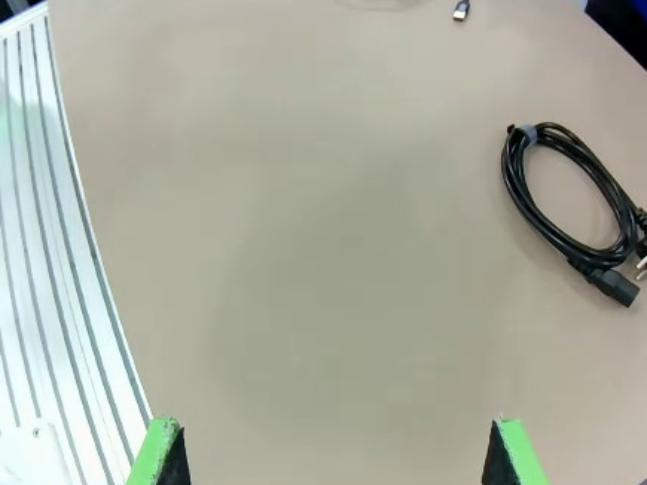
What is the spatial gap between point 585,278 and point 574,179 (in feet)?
0.328

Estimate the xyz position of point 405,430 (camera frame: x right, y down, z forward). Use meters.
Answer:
(0.057, 0.129, 0.350)

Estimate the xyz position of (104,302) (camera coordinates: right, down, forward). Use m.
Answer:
(-0.248, 0.065, 0.571)

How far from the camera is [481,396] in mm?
358

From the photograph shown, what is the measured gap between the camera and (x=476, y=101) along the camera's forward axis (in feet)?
1.609

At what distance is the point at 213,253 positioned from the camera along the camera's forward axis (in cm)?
42.6

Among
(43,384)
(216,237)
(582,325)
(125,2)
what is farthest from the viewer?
(125,2)

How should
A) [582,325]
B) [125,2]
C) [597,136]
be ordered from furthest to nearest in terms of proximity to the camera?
[125,2] → [597,136] → [582,325]

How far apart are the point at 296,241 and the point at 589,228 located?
0.248 m

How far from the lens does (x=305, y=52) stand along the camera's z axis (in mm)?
535

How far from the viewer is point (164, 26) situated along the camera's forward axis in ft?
1.903

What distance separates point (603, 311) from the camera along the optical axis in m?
0.382

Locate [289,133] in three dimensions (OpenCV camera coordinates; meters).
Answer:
(-0.031, -0.100, 0.482)

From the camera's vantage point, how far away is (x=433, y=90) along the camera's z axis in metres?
0.500

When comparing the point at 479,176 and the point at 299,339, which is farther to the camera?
the point at 479,176

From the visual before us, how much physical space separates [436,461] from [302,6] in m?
0.494

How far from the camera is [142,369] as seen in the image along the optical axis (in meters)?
0.382

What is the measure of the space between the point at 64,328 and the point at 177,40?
35.0 centimetres

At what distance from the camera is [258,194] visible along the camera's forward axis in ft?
1.482

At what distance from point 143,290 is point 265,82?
23.9cm

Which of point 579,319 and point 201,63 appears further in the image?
point 201,63

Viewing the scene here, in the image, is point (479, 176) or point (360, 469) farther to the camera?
point (479, 176)

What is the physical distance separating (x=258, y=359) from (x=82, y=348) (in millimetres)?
278
